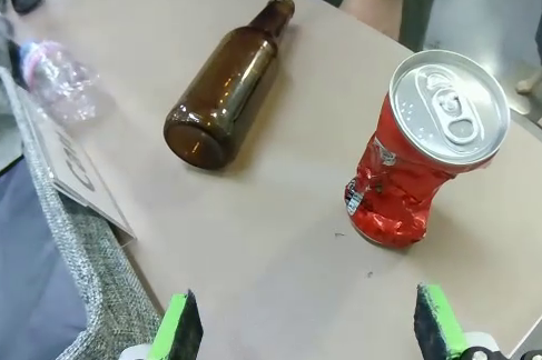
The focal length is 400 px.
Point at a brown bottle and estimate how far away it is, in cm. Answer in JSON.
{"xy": [207, 126], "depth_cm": 25.0}
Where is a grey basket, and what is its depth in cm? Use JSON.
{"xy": [122, 318], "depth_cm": 18.6}
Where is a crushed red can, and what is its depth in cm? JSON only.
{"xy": [444, 118], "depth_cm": 14.5}
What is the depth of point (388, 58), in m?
0.34
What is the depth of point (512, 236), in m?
0.24
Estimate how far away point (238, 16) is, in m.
0.41
